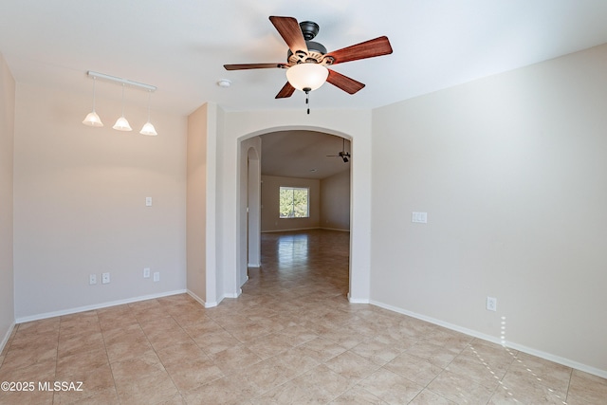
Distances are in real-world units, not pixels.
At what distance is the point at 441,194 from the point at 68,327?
4035 mm

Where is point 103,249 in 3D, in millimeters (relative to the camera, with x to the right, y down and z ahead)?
(-2393, 568, 3281)

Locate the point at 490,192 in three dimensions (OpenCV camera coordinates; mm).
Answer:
(1758, -98, 2568)

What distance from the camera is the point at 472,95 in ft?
8.77

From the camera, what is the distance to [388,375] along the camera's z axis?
202 centimetres

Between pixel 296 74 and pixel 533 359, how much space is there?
290 cm

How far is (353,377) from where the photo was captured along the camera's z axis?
2.00 m

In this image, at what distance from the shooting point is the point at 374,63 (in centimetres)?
235

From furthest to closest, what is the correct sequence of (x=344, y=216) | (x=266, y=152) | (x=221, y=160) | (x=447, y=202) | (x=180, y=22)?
(x=344, y=216), (x=266, y=152), (x=221, y=160), (x=447, y=202), (x=180, y=22)

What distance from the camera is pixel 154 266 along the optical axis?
3.62 meters

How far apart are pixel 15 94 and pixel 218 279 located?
9.41ft

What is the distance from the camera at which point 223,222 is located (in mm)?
3580

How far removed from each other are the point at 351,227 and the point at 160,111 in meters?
2.93

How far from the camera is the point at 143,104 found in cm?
339

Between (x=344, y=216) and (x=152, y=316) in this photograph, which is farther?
(x=344, y=216)

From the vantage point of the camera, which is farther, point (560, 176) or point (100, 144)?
point (100, 144)

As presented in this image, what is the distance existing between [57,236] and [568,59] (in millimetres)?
5129

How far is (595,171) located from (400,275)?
1.91 metres

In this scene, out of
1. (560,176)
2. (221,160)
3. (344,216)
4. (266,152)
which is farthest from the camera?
(344,216)

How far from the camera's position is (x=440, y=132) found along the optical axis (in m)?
2.91

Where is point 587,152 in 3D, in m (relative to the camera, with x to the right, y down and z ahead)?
(2.19, -0.39, 2.11)

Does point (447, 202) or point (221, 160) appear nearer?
point (447, 202)

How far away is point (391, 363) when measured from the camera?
2.17 meters
